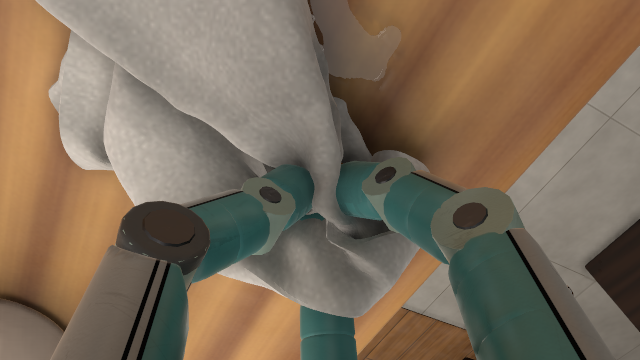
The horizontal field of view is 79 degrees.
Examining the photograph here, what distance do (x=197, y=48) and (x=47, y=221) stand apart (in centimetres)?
11.8

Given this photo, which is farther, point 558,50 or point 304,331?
point 558,50

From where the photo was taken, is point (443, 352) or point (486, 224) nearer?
point (486, 224)

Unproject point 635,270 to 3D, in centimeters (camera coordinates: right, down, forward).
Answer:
(93.4, 26.8, 114.6)

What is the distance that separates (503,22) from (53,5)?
144 mm

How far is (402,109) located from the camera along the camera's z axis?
152 mm

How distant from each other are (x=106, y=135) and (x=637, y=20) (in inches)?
7.42

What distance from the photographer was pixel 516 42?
14.0 cm

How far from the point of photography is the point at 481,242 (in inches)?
2.89

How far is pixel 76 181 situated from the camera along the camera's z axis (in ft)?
0.542

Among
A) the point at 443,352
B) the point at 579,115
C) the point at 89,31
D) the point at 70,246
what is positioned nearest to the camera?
the point at 89,31

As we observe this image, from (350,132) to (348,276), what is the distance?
5.5 centimetres

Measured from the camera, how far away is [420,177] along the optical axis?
0.333ft

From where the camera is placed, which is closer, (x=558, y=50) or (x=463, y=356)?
(x=558, y=50)

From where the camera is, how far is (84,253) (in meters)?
0.186

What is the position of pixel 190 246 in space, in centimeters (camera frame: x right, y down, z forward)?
(-2.6, 1.4, 7.9)

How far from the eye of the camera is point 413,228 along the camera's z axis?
0.094 m

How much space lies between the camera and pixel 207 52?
119 millimetres

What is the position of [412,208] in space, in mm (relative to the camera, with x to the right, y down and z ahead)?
(23, 7, 94)

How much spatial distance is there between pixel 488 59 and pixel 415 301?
4.395ft

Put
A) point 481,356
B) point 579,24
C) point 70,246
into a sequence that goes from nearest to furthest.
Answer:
point 481,356, point 579,24, point 70,246

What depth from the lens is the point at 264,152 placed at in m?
0.132

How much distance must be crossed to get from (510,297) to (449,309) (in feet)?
4.826
